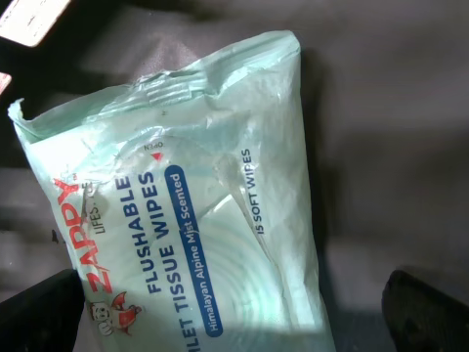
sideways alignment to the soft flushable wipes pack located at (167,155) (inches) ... left by 0.6
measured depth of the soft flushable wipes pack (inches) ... 3.0
